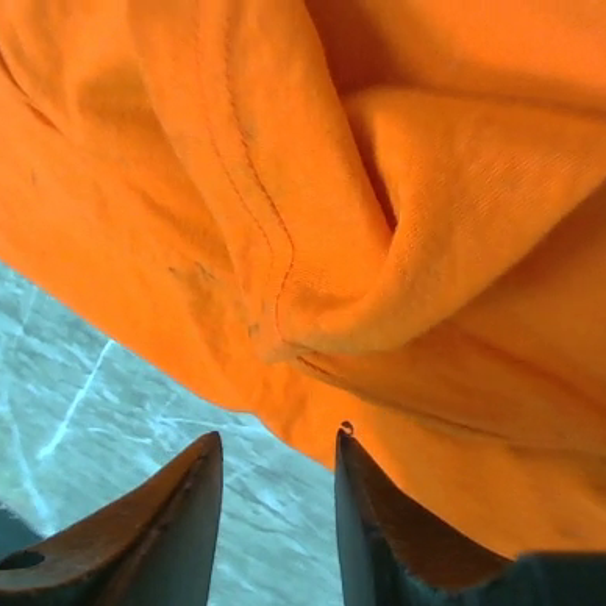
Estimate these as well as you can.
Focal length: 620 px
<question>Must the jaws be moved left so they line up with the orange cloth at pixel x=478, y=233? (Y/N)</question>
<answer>N.</answer>
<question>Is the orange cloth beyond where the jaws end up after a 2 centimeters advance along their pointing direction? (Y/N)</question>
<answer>N.</answer>
